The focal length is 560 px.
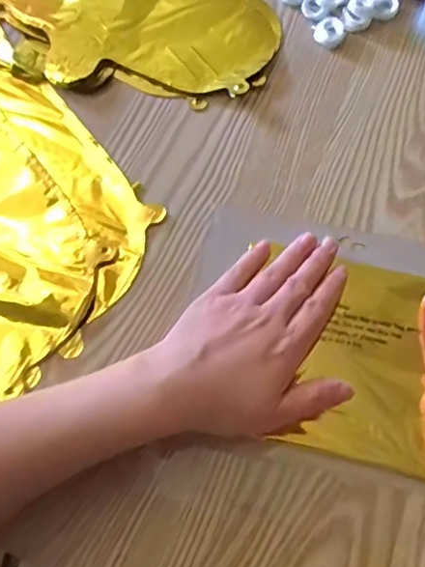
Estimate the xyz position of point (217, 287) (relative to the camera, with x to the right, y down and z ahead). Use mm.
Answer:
(4, 2, 370)

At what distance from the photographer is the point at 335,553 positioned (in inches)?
12.77

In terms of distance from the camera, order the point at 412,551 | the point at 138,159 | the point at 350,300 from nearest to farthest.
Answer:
the point at 412,551 < the point at 350,300 < the point at 138,159

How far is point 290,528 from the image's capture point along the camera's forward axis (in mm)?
330

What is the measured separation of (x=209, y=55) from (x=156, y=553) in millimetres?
365

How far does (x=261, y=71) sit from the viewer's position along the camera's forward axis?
44.8cm

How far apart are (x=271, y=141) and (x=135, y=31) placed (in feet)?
0.51

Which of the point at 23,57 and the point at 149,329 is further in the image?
the point at 23,57

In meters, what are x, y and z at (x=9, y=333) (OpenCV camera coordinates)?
(-0.131, 0.032, 0.379)

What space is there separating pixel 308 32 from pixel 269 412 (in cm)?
32.2

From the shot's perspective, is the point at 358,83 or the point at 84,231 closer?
the point at 84,231

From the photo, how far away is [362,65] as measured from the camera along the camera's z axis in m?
0.45

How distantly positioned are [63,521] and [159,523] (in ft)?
0.18

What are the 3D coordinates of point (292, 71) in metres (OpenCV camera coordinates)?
(0.066, -0.175, 0.451)

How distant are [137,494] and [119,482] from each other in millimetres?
13

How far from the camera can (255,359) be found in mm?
330

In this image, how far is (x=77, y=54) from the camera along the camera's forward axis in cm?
45.7

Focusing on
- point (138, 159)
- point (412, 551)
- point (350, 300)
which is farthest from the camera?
point (138, 159)

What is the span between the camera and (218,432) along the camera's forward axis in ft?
1.08

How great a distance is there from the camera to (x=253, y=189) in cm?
41.3

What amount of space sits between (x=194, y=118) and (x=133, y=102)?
0.05 meters

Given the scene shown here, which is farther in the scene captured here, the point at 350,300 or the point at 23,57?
the point at 23,57

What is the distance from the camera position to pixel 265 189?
1.352 ft
